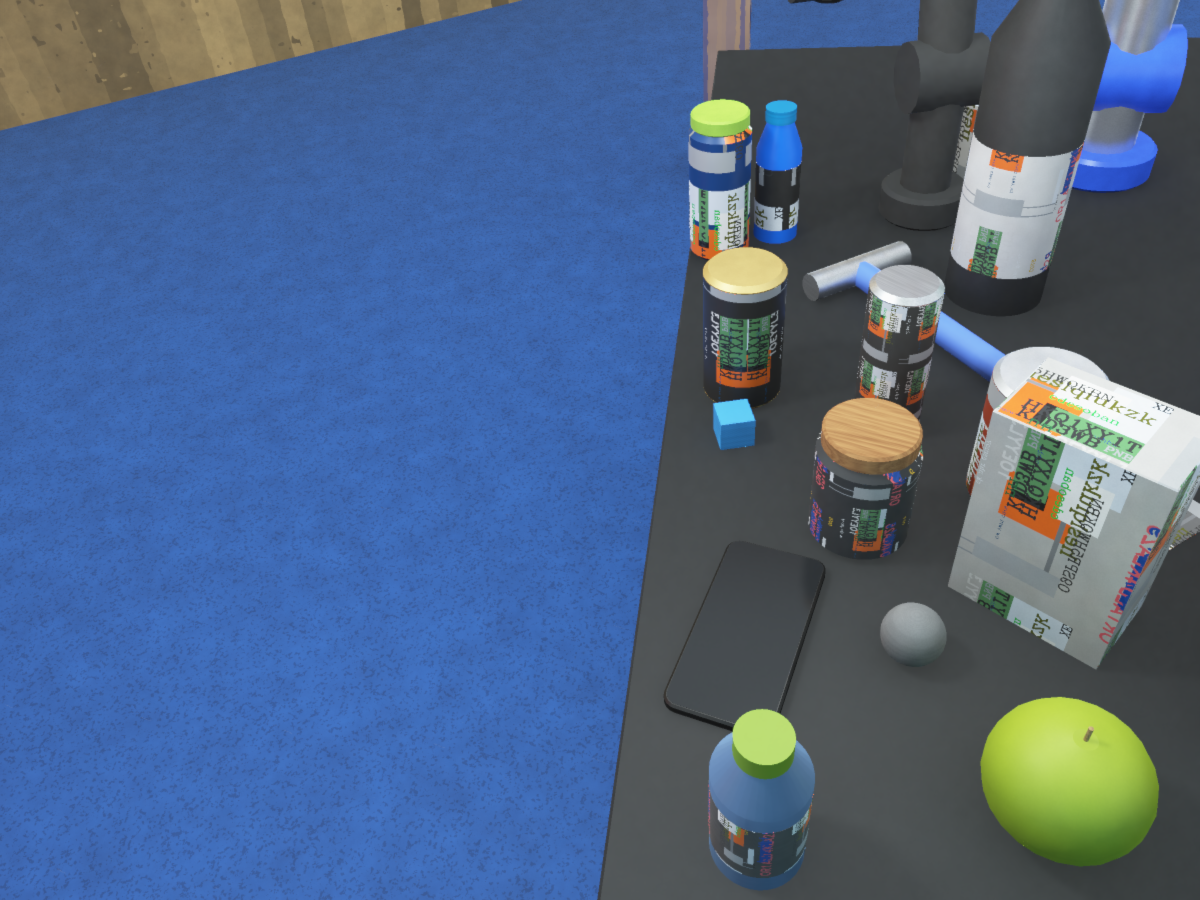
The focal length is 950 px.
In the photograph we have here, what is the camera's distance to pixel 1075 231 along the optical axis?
974 millimetres

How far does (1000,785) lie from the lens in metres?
0.487

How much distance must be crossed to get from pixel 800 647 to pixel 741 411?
217 mm

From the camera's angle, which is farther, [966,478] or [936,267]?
[936,267]

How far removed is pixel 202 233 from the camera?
2514 millimetres

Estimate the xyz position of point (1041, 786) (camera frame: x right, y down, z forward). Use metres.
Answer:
(0.219, 0.167, 0.469)

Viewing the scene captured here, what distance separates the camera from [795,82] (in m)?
1.319

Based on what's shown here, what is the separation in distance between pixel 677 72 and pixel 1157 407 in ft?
9.308

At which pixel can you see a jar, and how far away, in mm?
[865,478], 617 mm

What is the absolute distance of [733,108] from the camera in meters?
0.903

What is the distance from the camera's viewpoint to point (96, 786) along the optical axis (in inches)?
51.67

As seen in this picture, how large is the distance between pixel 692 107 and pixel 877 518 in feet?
8.189

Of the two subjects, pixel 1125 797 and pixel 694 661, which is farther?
pixel 694 661

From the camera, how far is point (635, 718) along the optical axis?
591mm

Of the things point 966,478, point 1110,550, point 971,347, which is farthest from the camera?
point 971,347

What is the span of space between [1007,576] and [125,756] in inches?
48.91

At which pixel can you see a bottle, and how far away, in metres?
[760, 801], 0.455 metres

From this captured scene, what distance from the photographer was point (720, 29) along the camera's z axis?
2.212m

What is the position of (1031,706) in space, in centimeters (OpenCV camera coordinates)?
(22.9, 13.6, 50.3)
